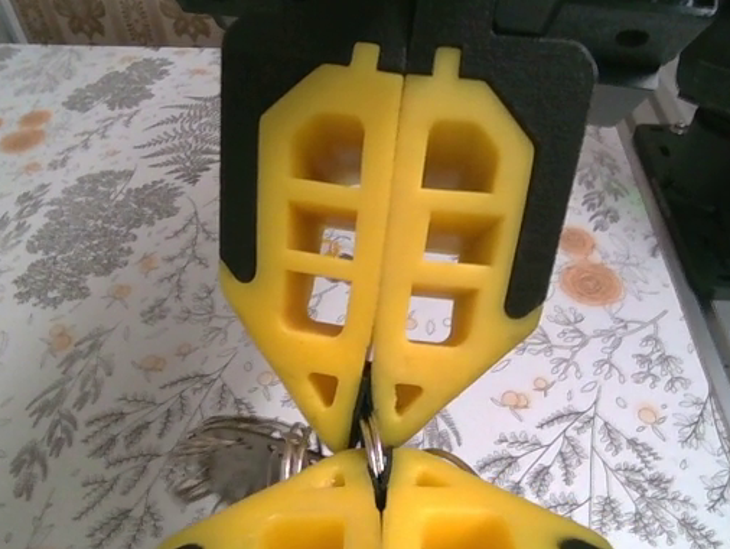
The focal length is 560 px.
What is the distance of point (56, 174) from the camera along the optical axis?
0.467 metres

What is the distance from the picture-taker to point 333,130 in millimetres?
83

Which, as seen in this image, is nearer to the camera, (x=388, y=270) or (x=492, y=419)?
(x=388, y=270)

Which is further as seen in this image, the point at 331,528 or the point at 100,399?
the point at 100,399

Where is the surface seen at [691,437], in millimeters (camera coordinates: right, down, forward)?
(163, 81, 277)

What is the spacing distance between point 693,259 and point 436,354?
0.335 metres

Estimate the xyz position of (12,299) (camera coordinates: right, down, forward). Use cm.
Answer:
(-22.8, 1.6, 36.2)

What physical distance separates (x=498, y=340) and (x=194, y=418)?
0.244 meters

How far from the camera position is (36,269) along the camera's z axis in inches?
15.05

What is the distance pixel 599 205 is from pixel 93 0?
25.48 inches

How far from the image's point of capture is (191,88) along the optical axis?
1.881 feet

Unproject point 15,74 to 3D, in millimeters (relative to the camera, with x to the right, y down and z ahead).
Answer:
(-384, -219, 613)

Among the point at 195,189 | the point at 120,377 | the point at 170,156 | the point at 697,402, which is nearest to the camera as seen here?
the point at 697,402

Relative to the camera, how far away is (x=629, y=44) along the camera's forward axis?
0.106 meters

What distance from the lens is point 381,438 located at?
9.3cm

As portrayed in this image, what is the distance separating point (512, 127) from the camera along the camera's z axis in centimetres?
7.8

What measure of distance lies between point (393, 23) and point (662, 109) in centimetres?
53.3

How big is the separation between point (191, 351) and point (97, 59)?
0.469 metres

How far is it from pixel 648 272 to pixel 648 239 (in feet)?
0.112

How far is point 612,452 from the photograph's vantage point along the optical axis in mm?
273

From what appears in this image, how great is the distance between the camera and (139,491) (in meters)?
0.267

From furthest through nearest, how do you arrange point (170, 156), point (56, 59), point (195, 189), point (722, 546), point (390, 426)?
point (56, 59) > point (170, 156) > point (195, 189) > point (722, 546) > point (390, 426)

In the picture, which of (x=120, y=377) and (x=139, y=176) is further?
(x=139, y=176)
